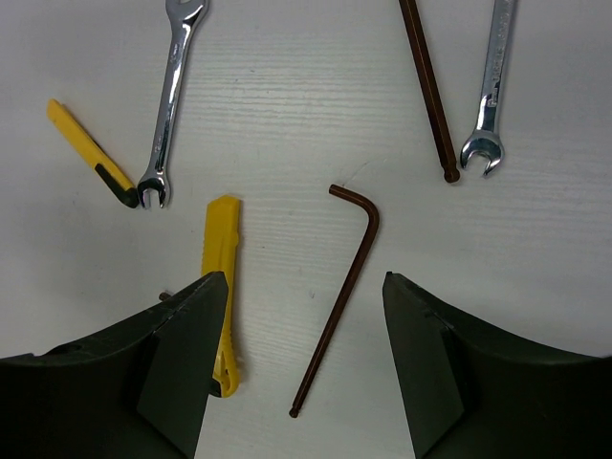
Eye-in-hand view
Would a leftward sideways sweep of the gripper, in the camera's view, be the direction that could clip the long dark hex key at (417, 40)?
No
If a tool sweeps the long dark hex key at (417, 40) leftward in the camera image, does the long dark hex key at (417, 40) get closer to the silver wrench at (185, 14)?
Yes
